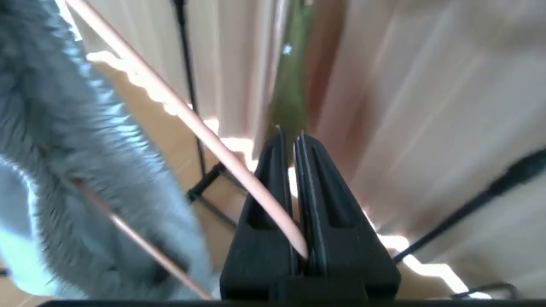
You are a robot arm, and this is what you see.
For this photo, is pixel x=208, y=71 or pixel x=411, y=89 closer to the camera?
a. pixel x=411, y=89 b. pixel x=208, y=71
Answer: a. pixel x=411, y=89
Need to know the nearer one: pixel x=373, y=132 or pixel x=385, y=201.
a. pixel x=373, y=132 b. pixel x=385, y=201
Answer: a. pixel x=373, y=132
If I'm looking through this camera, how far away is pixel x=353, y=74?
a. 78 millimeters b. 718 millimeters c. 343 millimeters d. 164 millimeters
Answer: b. 718 millimeters
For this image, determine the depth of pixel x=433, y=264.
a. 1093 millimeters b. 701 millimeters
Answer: a. 1093 millimeters
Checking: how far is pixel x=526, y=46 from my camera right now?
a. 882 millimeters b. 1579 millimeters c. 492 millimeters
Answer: c. 492 millimeters
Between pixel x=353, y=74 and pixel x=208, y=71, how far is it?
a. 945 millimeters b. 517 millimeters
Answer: b. 517 millimeters
